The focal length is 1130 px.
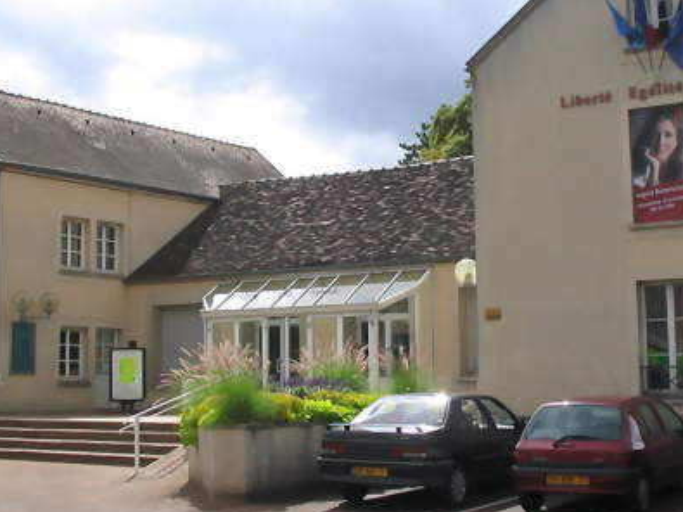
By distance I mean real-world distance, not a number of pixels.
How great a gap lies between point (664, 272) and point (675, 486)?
4437 millimetres

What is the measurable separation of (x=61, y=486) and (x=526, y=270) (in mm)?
8203

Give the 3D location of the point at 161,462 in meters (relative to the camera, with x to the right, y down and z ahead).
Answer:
(-2.83, 3.26, 17.88)

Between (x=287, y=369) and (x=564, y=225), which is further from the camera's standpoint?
(x=287, y=369)

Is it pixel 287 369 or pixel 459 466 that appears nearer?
pixel 459 466

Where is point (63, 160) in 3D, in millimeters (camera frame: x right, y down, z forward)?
(-7023, -2424, 28542)

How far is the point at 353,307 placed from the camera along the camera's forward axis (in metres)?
23.8

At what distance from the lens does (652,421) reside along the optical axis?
44.7 feet

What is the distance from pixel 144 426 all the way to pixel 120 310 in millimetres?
9074

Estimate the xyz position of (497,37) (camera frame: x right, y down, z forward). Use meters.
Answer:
(2.70, -3.80, 19.47)

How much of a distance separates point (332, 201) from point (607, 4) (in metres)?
12.0

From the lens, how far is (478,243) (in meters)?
19.5

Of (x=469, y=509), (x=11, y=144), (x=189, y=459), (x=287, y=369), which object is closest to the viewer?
(x=469, y=509)

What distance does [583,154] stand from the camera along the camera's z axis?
1868 cm

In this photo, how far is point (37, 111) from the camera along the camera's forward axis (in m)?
30.3

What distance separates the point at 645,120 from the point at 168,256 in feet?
49.5

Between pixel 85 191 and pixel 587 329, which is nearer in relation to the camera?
pixel 587 329

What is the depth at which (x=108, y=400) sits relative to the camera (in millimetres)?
28052

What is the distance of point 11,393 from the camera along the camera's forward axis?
2627cm

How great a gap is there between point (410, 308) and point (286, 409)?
8.10m

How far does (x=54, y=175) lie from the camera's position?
90.7 ft

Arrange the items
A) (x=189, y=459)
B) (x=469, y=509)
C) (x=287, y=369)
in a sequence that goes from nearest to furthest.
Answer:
1. (x=469, y=509)
2. (x=189, y=459)
3. (x=287, y=369)

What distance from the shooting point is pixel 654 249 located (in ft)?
59.0
